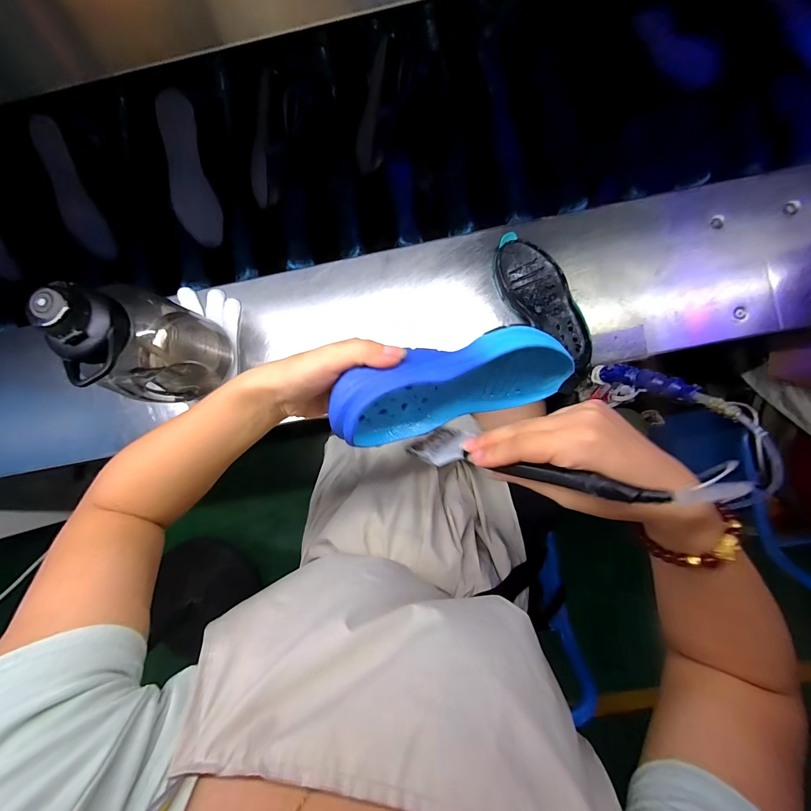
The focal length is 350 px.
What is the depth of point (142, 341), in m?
0.38
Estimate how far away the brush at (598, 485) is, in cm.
22.8
